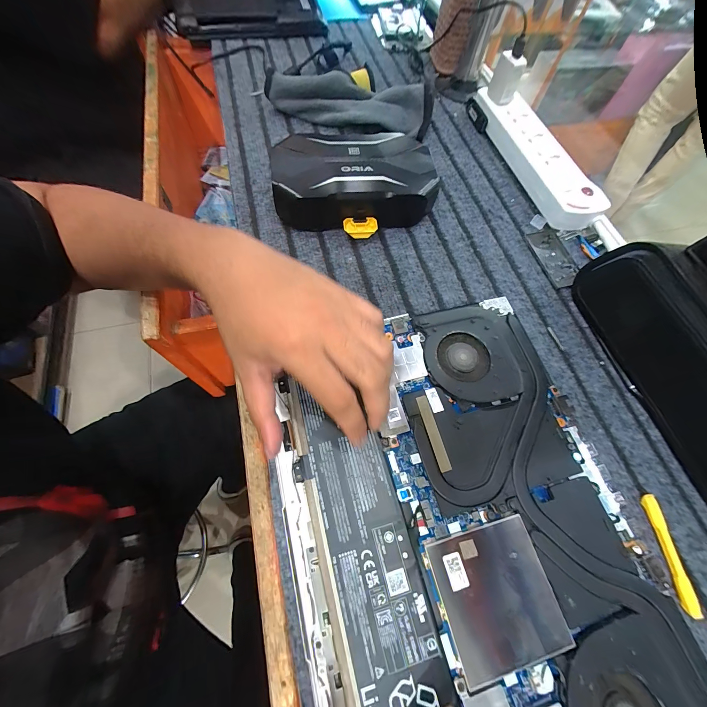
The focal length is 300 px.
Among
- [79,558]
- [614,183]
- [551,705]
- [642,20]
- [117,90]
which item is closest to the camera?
[551,705]

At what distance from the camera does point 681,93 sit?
3.643 ft

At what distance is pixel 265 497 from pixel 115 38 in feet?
2.422

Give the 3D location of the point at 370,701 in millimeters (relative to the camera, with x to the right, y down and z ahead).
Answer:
(10, 207, 177)

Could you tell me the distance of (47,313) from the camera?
94.6 cm

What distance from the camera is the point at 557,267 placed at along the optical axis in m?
0.350

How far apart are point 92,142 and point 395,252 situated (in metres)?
0.624

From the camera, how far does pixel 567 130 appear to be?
1.321 m

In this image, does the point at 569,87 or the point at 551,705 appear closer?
the point at 551,705

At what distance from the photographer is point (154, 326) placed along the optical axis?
0.948 ft

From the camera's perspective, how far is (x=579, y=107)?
125.3 cm

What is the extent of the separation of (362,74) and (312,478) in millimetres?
550

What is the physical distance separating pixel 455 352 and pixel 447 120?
15.78 inches

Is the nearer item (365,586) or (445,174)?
(365,586)

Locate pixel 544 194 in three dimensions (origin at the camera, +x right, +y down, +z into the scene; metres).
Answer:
(0.237, -0.197, 0.370)

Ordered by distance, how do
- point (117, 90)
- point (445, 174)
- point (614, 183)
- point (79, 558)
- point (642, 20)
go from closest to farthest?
point (79, 558) < point (445, 174) < point (117, 90) < point (642, 20) < point (614, 183)

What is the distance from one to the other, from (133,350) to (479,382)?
1249mm

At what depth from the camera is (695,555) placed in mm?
239

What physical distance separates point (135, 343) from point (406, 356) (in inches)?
47.29

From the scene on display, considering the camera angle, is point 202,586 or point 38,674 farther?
point 202,586

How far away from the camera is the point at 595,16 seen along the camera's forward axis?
122.9cm

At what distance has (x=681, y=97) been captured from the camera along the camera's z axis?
111.3 centimetres

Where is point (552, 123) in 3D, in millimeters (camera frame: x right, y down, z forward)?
(861, -992, 1290)
